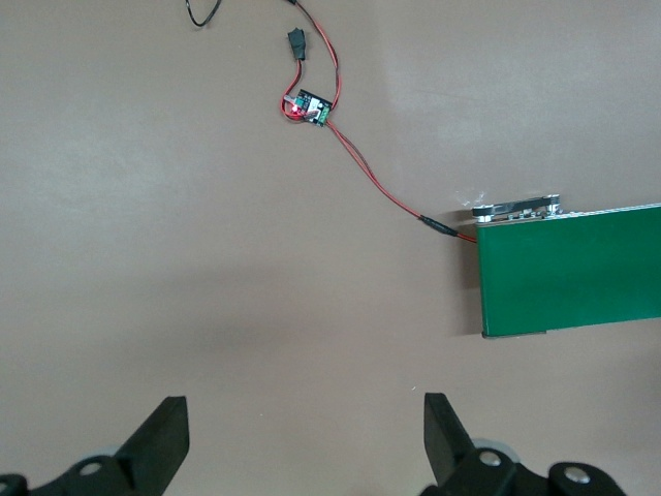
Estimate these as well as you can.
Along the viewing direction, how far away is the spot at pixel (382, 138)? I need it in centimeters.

56 cm

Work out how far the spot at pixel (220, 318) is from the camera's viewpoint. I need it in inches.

24 in

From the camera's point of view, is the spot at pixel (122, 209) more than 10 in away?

yes

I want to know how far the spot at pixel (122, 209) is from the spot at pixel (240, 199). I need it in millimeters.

179 mm

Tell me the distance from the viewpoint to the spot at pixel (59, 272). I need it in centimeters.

61 cm

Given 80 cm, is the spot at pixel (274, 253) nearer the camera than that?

yes

